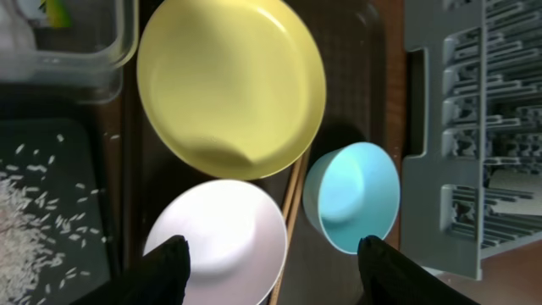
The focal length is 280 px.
my fingertips and the yellow plate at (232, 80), less than 30 centimeters apart?
A) No B) Yes
B
Would the light blue bowl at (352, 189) remain out ahead of the end effector after it moves 50 centimeters forward?
A) No B) Yes
A
The light blue bowl sideways from the fingers: how far?
A) 10.2 centimeters to the right B) 10.2 centimeters to the left
A
